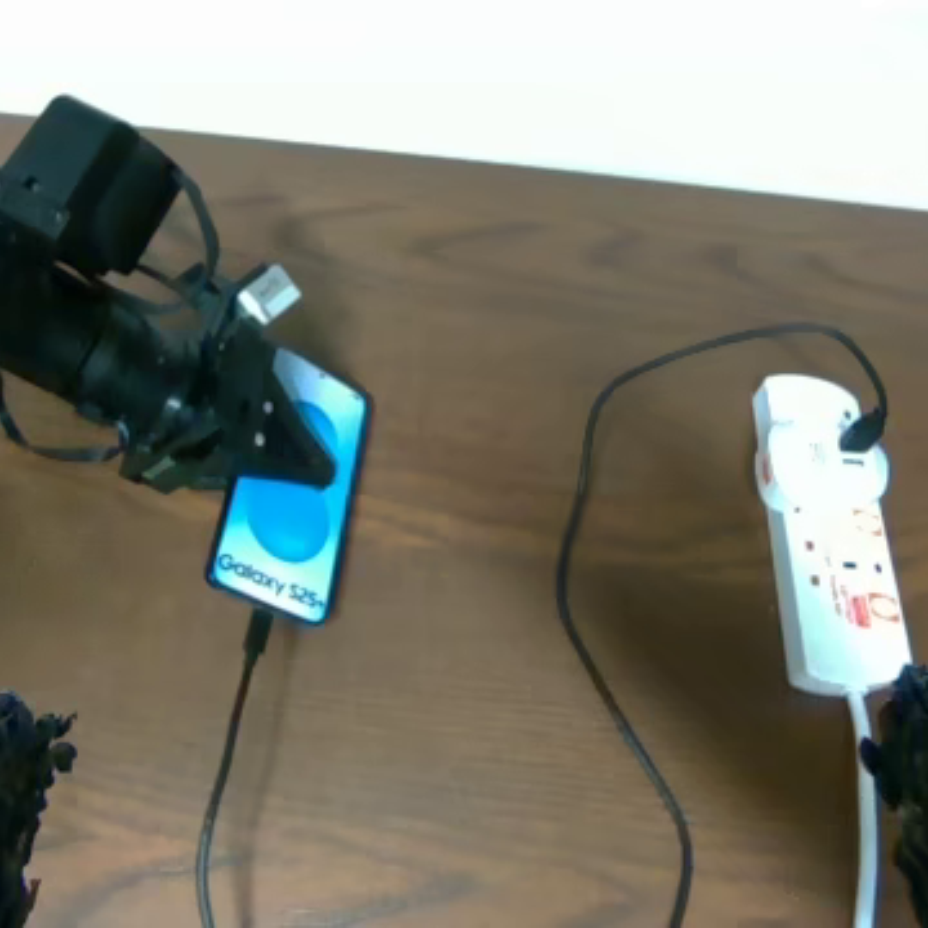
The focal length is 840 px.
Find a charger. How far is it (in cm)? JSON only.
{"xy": [818, 467], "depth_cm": 48.5}
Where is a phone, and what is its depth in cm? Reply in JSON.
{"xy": [284, 519], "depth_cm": 46.9}
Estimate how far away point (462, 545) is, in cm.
51.5
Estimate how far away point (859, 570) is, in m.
0.478
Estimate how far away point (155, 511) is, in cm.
52.0
